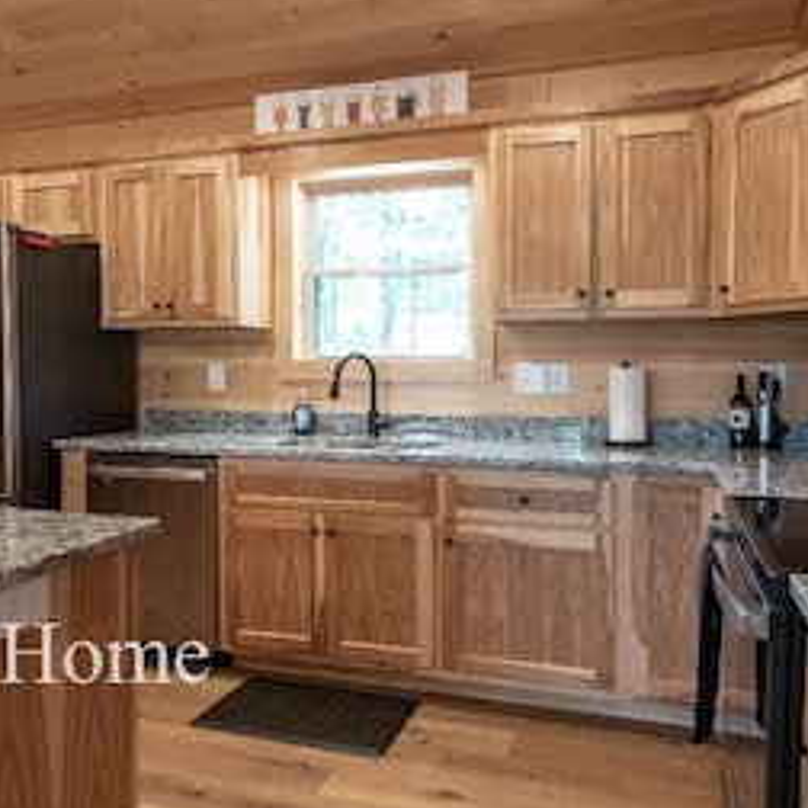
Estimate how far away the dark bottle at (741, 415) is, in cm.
284.4
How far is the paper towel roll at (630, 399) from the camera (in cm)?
292.4
